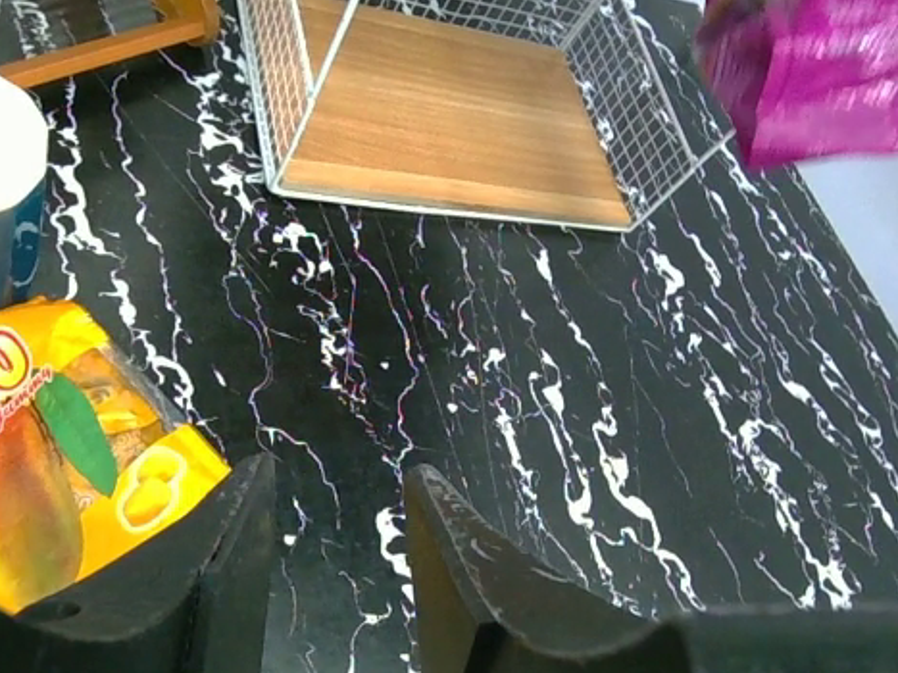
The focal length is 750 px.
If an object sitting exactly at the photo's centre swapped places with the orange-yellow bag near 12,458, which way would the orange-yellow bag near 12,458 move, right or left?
right
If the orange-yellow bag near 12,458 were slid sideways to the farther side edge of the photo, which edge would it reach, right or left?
right
